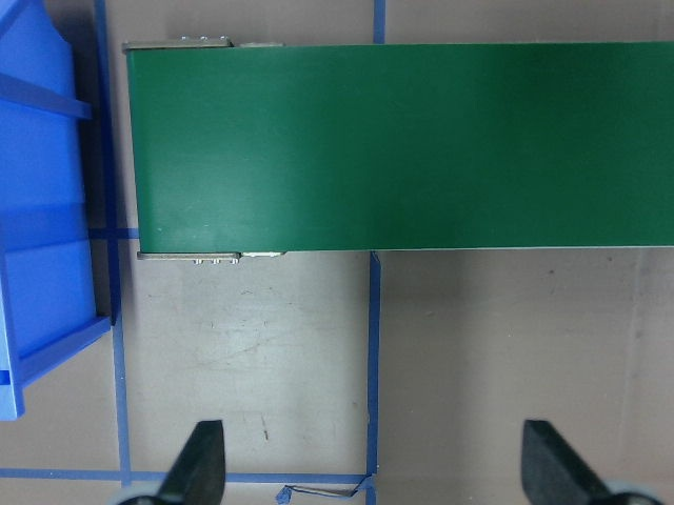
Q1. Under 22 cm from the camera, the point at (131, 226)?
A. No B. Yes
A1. A. No

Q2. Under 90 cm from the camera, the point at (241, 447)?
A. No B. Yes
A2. B. Yes

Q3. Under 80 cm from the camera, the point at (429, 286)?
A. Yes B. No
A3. A. Yes

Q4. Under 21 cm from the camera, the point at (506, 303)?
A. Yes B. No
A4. B. No

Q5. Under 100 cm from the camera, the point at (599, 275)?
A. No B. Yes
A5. B. Yes

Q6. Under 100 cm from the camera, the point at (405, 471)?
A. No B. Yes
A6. B. Yes

